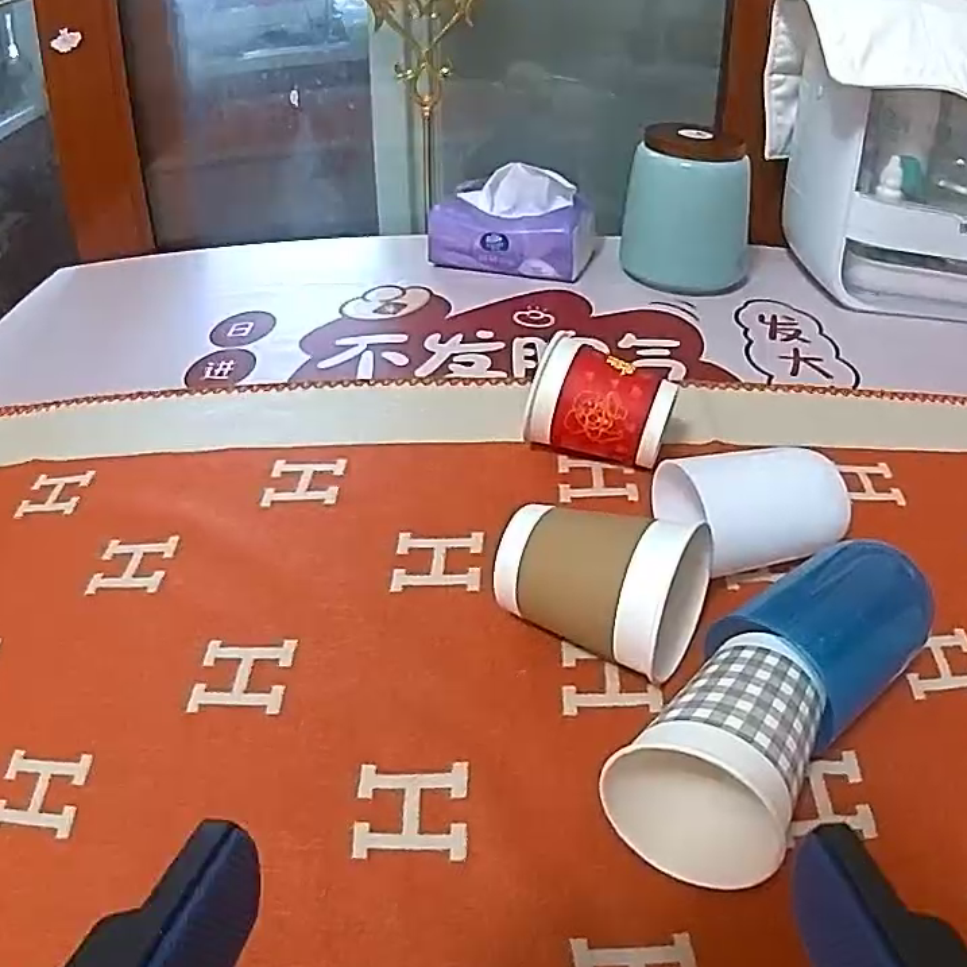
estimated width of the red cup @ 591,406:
8 cm
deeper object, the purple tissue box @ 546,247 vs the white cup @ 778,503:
the purple tissue box
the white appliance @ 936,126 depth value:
57 cm
